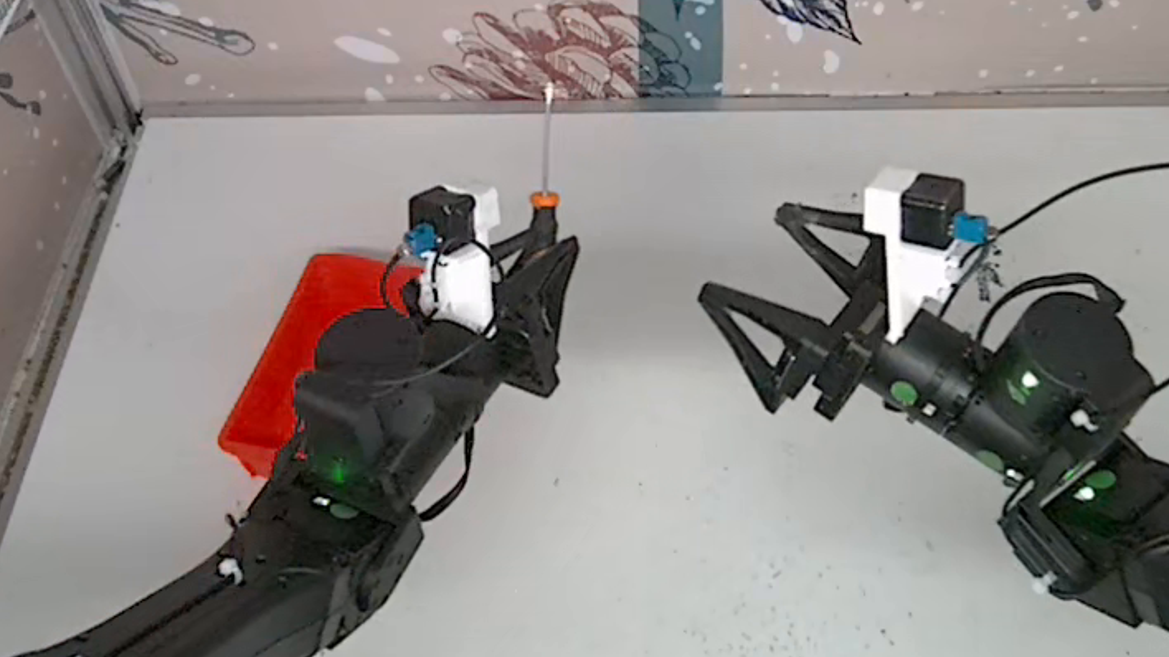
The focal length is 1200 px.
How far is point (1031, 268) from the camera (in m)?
1.106
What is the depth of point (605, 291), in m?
1.081
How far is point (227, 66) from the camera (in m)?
1.234
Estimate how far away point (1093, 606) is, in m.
0.637
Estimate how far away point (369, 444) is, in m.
0.629
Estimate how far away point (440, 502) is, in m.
0.740
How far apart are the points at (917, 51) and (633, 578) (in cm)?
61.7
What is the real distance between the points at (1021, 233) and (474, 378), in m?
0.323
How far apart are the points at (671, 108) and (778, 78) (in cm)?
11.7
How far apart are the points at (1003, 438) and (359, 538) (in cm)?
35.2
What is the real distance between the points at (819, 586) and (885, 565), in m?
0.053
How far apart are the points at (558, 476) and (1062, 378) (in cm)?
48.0
